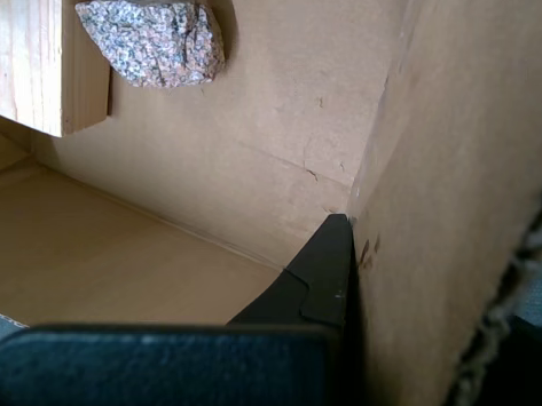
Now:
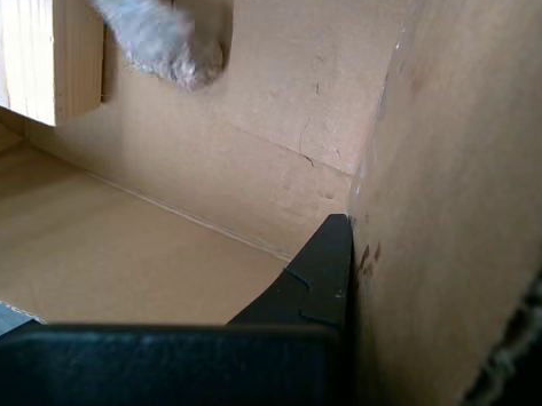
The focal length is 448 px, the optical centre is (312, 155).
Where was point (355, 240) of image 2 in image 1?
on the gripper
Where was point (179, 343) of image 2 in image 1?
on the gripper
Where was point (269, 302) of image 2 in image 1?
on the gripper
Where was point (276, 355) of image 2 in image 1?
on the gripper
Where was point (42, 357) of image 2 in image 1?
on the gripper
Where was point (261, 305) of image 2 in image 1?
on the gripper
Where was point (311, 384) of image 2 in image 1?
on the gripper
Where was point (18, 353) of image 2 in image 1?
on the gripper
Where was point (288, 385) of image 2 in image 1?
on the gripper
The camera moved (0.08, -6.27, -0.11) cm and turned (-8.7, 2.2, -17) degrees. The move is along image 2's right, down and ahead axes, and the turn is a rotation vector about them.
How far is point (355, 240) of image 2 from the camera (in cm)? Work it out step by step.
In image 1: it moves with the camera, so can't triangulate
Depth by eye ≈ 9.1 cm
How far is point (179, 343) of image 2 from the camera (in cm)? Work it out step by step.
In image 1: it moves with the camera, so can't triangulate
Depth by eye ≈ 3.4 cm
